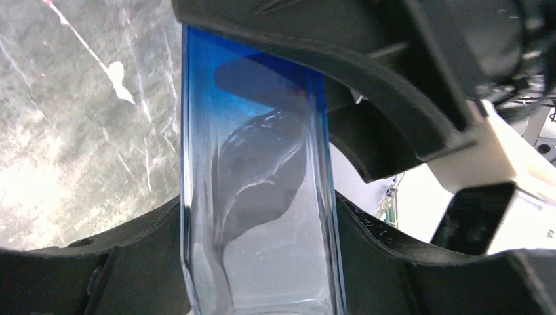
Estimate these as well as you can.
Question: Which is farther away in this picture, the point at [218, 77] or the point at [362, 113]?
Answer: point at [362, 113]

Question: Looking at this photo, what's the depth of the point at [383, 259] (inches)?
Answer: 2.7

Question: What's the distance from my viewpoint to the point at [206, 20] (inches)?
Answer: 4.4

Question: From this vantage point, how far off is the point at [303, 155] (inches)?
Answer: 4.3

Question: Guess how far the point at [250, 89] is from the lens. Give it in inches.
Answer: 4.4

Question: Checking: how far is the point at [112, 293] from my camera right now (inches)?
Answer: 2.6

